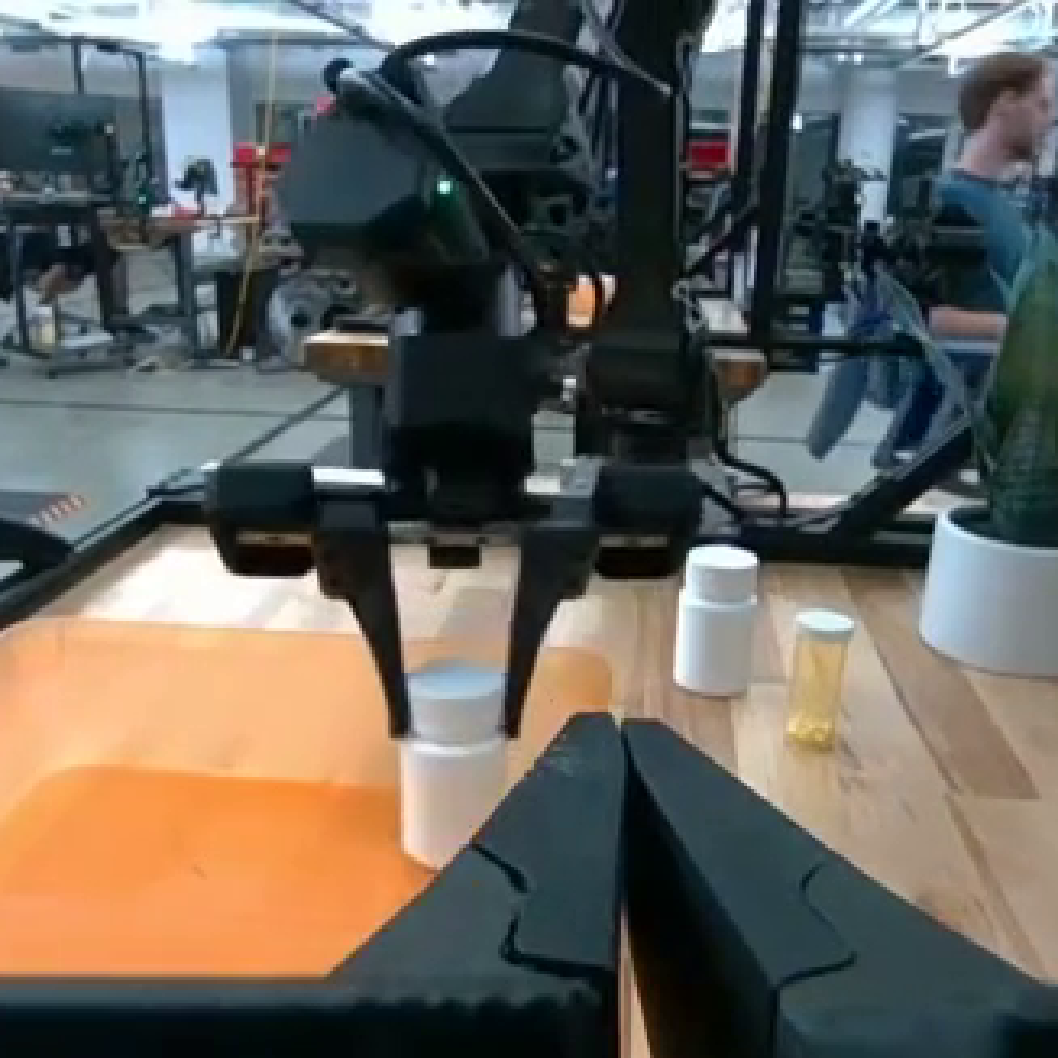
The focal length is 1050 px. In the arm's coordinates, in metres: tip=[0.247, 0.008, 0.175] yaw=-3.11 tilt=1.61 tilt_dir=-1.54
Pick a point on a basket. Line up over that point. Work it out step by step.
Basket: pixel (40, 823)
Going straight down, the gripper lands: below the picture
Offset right in the picture ≈ -0.209 m
Offset up in the picture ≈ 0.279 m
Picture right, in the arm's axes = (cos(yaw), sin(yaw)) = (cos(-3.11), sin(-3.11)) = (-1.000, -0.032)
Picture up, in the arm's axes = (-sin(yaw), cos(yaw)) = (0.032, -1.000)
Move = offset right × picture right + offset up × picture up = -0.209 × (-1.000, -0.032) + 0.279 × (0.032, -1.000) = (0.218, -0.272) m
Goal = tip + move = (0.247, 0.008) + (0.218, -0.272) = (0.465, -0.264) m
Distance to move = √(0.218² + (-0.272)²) = 0.349 m
Already lined up (within 0.02 m)? 0.349 ≥ 0.02, so no
